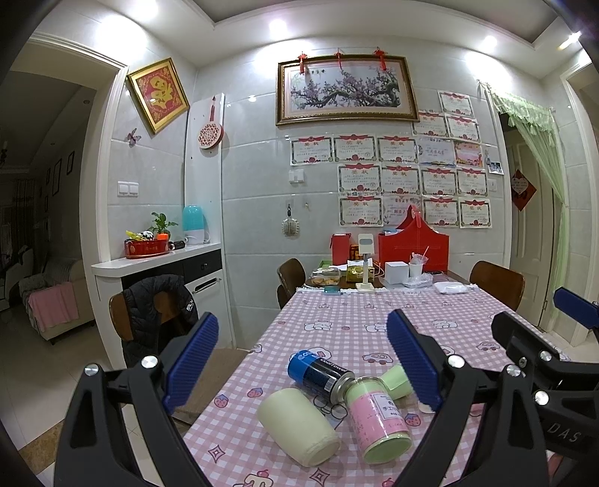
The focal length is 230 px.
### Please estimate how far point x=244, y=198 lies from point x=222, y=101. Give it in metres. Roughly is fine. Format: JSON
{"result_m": 0.83}

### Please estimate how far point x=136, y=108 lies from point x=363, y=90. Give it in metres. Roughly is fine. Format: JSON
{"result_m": 1.52}

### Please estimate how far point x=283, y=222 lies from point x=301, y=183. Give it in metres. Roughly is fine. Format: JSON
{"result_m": 0.28}

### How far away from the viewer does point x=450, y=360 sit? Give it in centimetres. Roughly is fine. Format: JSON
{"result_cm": 7}

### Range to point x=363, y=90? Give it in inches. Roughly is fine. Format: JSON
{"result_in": 49}

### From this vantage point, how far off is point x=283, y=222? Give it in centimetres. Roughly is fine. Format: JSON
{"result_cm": 151}

